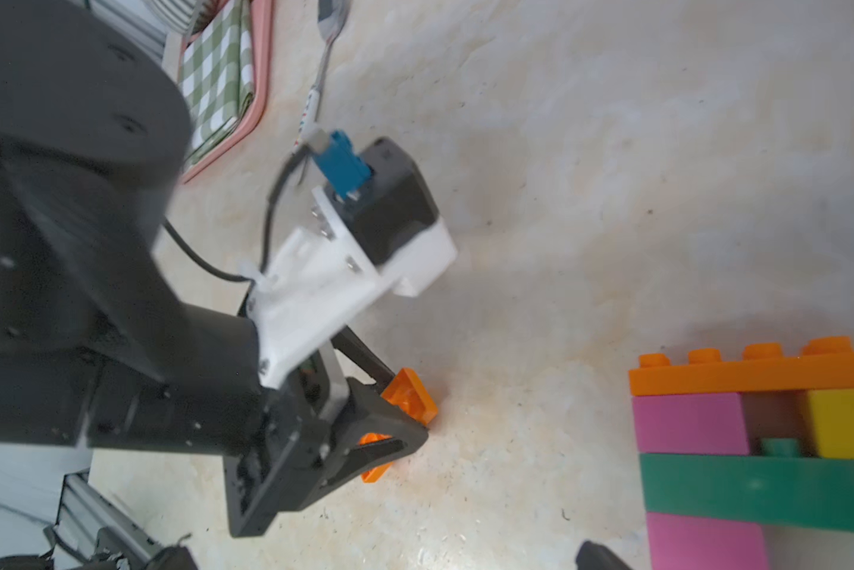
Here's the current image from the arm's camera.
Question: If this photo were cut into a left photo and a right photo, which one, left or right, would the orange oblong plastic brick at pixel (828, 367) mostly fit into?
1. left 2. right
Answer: 2

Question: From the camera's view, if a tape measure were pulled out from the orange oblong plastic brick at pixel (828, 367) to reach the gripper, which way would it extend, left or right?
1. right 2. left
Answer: 2

